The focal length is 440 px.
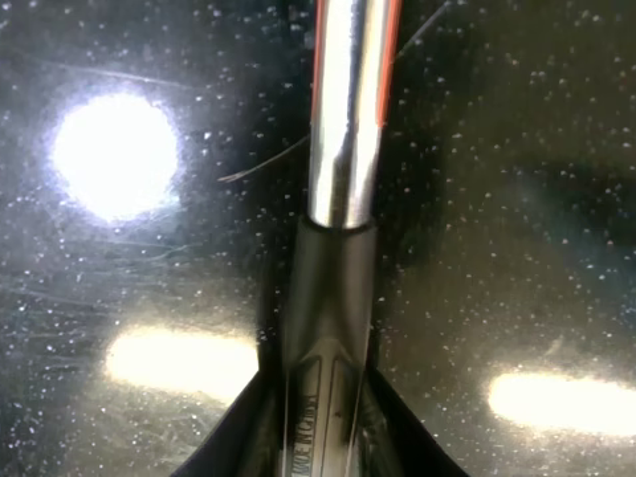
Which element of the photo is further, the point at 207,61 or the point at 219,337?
the point at 219,337

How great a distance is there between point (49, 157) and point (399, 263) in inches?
2.55

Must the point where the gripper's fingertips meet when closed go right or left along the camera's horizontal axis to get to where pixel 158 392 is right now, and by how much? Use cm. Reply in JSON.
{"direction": "left", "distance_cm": 3.6}

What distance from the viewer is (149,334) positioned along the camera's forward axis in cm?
8.9

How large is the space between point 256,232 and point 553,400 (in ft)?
0.255

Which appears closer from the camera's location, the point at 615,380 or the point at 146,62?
the point at 146,62

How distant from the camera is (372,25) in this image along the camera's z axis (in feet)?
0.206

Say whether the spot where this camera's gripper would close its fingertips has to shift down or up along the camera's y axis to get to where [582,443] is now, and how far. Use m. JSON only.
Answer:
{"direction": "down", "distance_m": 0.018}

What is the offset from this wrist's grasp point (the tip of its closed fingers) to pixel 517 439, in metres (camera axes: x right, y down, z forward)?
(0.048, 0.017, 0.004)

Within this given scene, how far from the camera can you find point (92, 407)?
9.8 cm

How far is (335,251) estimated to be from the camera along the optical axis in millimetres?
76

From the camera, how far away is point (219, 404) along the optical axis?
0.098 metres

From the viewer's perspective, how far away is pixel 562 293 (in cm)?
8.6

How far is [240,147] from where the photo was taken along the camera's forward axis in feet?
0.240

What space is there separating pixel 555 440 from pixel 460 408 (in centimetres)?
2.7

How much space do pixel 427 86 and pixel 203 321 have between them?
6.1 centimetres

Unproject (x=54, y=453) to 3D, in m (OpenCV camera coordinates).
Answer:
(-0.064, 0.052, 0.104)

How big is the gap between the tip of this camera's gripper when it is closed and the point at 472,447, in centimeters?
4.2

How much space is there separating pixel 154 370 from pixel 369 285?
0.050 m

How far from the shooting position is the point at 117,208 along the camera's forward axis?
7.8 cm

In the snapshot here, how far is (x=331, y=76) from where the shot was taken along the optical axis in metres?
0.066

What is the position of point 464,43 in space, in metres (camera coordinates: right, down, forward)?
(0.023, -0.030, 0.067)

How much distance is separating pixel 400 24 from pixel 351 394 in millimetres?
66

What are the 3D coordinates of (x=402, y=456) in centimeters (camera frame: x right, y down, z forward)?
(1.2, 3.2, 6.3)

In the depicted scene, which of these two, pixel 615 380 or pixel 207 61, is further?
pixel 615 380
